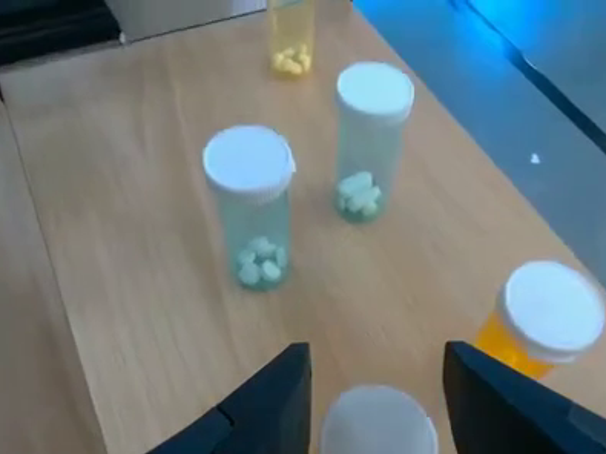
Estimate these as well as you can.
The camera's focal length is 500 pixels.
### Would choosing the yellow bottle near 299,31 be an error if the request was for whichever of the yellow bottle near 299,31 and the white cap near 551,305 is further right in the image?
Yes.

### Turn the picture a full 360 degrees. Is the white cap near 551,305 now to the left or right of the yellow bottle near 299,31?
Right.

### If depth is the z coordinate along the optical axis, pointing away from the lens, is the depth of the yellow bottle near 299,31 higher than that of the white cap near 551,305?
Yes.

